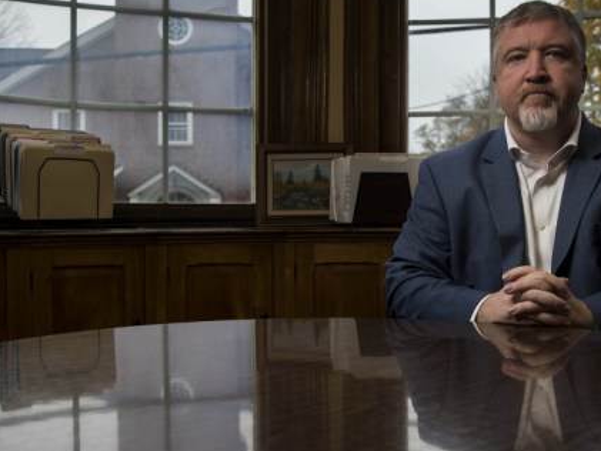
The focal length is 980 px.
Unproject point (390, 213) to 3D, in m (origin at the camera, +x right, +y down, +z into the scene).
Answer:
(0.33, -0.04, 3.57)

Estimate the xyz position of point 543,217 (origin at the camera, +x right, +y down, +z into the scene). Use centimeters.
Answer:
(52, -2, 207)

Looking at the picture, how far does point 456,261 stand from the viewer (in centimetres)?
209

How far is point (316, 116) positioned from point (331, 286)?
2.76 feet

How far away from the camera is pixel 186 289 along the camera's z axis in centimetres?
337

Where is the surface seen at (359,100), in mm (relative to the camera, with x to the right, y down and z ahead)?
(241, -511, 4034)

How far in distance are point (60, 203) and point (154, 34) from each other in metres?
0.98

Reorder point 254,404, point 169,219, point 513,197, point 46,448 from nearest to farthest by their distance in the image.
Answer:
point 46,448, point 254,404, point 513,197, point 169,219

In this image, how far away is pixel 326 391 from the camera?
96cm

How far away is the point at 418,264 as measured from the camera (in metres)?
2.05

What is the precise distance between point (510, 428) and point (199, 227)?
3.04m

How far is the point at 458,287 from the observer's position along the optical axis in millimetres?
1867

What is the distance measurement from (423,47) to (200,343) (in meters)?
3.07

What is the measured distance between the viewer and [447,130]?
415 centimetres

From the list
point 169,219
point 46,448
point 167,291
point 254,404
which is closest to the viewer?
point 46,448

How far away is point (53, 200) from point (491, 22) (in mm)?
1964

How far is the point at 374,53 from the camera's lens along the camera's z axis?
160 inches

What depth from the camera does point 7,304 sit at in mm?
2990

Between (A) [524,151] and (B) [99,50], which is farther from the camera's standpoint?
(B) [99,50]

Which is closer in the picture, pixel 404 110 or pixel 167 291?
pixel 167 291

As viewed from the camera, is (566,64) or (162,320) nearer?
(566,64)

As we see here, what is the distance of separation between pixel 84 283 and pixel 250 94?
4.35 ft

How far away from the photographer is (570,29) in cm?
212
